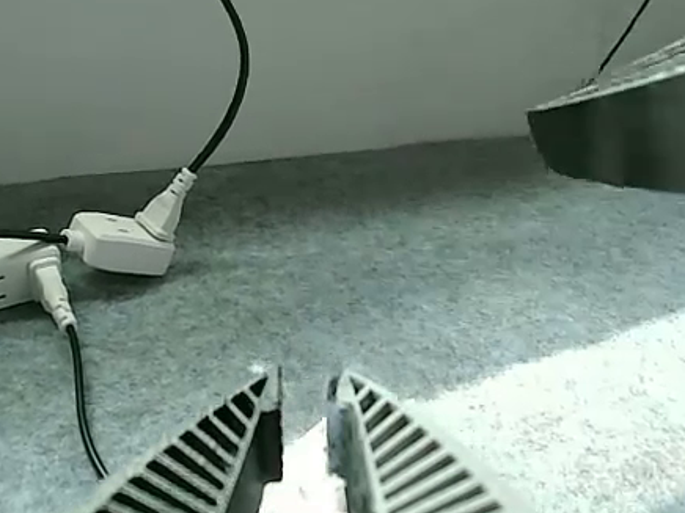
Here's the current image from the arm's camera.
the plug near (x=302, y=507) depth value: 24.7 cm
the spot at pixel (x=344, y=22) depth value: 52.5 cm
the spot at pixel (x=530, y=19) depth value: 62.2 cm
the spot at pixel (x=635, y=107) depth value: 11.8 cm
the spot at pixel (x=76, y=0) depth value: 41.7 cm
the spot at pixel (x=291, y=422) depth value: 29.8 cm
